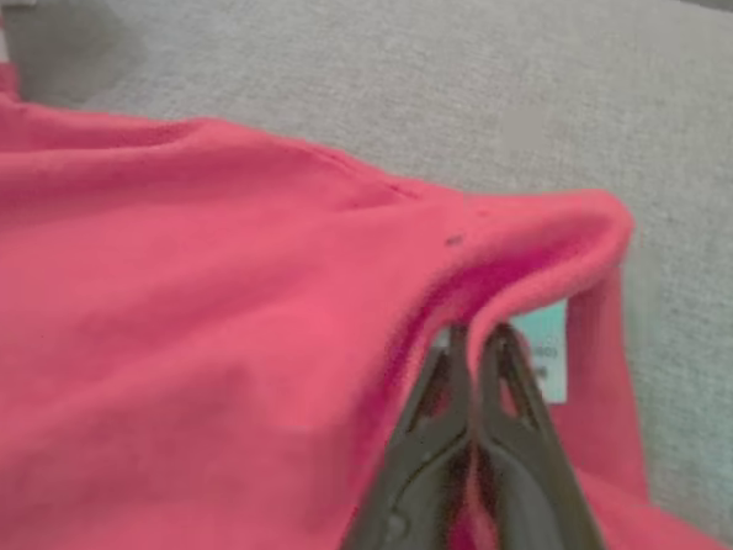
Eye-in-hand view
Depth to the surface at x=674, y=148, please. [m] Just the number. 0.176
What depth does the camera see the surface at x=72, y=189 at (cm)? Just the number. 15.7
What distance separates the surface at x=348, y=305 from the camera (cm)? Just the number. 12.5
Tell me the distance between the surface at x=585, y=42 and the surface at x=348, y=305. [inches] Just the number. 5.8
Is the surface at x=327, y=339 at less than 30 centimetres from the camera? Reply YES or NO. YES.
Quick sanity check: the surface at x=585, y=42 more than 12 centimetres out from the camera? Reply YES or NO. YES.
